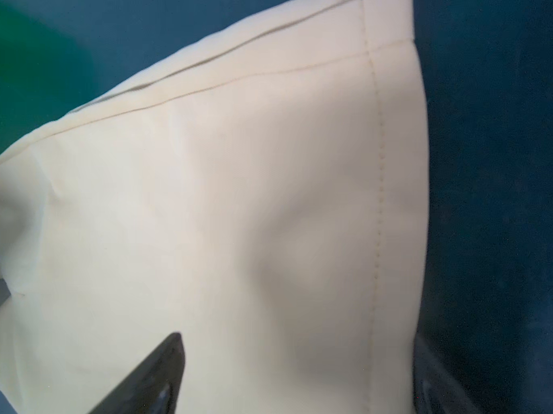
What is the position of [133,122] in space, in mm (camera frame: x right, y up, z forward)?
(-77, 43, 151)

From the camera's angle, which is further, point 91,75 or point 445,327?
point 91,75

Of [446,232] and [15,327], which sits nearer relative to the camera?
[446,232]

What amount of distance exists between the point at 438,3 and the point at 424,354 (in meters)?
0.11

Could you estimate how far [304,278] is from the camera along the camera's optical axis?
4.50 inches

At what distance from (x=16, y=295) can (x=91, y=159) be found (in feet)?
0.51

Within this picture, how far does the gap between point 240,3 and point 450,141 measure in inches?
4.01

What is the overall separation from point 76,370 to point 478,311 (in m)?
0.24

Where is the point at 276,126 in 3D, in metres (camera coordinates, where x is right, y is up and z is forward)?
(0.001, 0.031, 0.109)

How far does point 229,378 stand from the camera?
0.14 m

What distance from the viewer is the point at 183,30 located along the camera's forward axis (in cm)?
13.6

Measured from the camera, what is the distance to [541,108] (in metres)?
0.07

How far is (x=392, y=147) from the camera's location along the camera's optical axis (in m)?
0.09

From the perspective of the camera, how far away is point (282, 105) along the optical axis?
0.11m

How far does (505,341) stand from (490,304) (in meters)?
0.01

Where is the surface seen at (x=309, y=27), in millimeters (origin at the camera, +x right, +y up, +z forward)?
(13, 64, 99)

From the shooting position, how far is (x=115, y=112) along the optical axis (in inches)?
6.22

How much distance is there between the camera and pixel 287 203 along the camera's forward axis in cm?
11.2

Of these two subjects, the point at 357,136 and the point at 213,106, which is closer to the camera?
the point at 357,136

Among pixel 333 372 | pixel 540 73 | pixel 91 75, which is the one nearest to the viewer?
pixel 540 73

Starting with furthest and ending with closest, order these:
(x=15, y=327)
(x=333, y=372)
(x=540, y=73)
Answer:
(x=15, y=327)
(x=333, y=372)
(x=540, y=73)

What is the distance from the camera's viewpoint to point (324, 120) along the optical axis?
100 mm

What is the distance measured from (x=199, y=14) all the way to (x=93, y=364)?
208 millimetres
